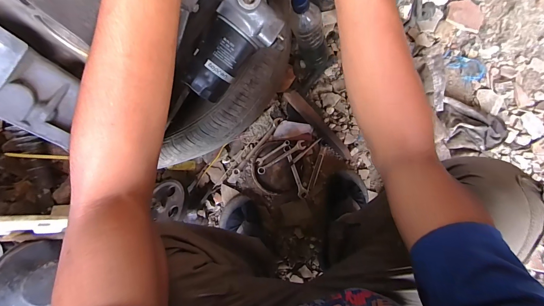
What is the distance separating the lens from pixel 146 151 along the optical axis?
0.249m

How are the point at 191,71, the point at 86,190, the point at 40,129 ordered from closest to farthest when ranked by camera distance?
the point at 86,190 < the point at 40,129 < the point at 191,71

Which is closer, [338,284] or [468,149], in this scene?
[338,284]

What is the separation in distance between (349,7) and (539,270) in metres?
0.833

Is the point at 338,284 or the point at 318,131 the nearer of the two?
the point at 338,284

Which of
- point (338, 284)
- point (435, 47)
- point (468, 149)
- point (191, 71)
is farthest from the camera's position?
point (468, 149)

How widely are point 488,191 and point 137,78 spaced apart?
0.354 meters

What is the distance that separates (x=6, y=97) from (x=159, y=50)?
162 millimetres

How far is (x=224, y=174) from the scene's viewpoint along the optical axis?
0.672m

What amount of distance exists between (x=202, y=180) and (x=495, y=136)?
754mm

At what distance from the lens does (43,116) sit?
0.271 meters

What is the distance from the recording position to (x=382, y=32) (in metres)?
0.261

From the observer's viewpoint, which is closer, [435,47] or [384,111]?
[384,111]

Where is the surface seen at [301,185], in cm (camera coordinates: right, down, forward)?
(7.5, 8.4, 68.2)

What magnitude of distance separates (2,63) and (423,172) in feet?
1.384

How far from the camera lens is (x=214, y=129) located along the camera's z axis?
537mm

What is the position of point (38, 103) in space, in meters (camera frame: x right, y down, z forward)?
(-0.235, -0.050, 0.270)

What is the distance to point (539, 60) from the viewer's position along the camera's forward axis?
0.738 meters

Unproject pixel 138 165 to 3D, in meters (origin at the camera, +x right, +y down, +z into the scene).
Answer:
(-0.121, 0.011, 0.245)

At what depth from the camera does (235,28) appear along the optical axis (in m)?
0.386

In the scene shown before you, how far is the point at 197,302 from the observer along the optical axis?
0.284 m

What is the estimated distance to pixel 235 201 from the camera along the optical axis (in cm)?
65.8

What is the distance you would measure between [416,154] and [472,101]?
0.612m
